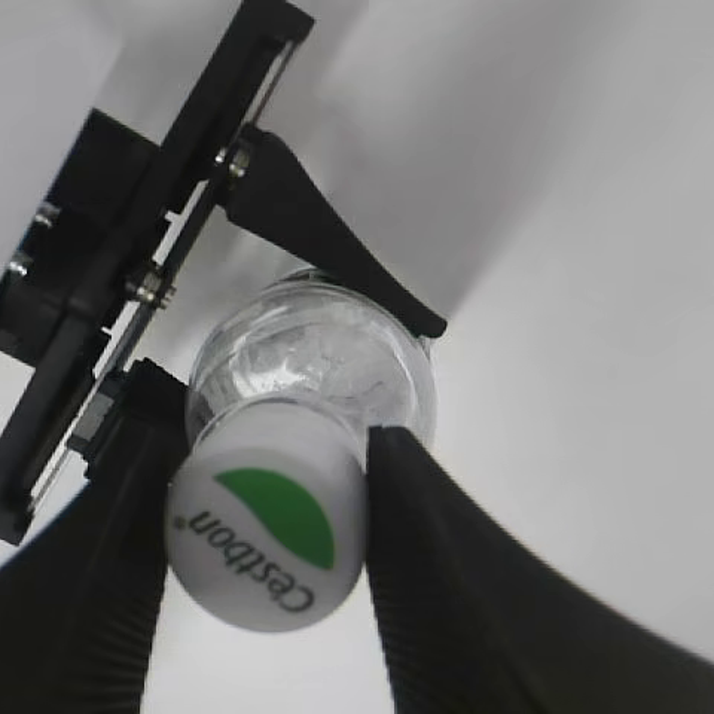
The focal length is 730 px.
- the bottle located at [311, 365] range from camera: 15.7 centimetres
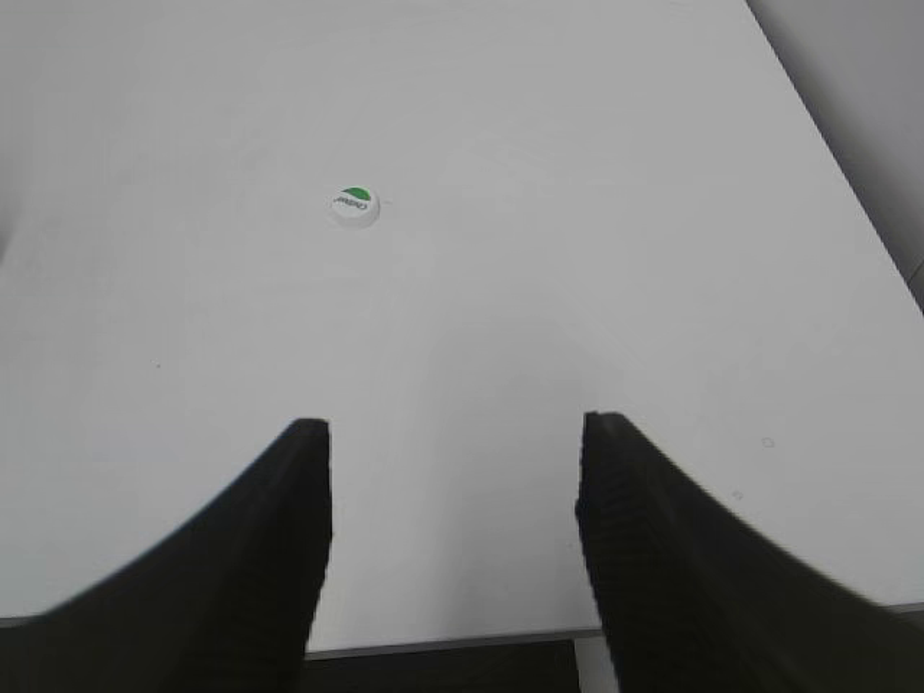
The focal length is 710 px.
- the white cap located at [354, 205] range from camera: 47.5 centimetres
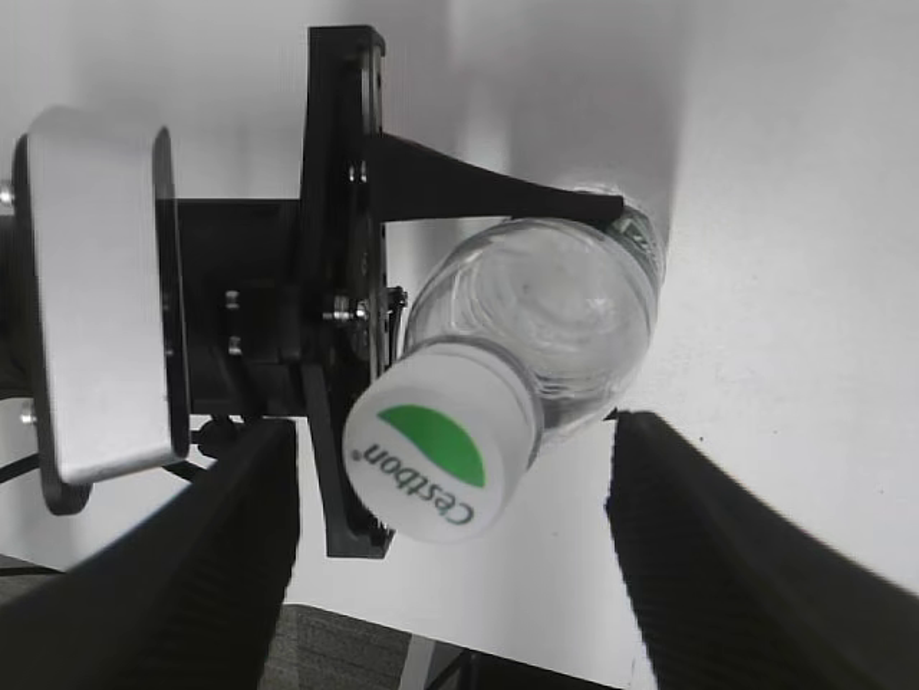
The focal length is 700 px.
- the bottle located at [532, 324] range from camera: 16.2 centimetres
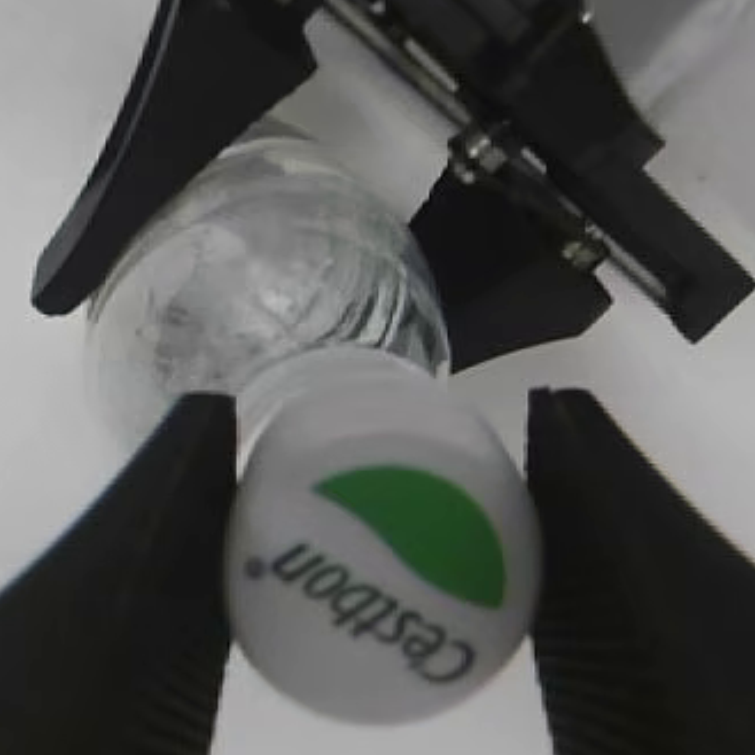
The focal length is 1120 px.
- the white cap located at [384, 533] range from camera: 10.6 centimetres
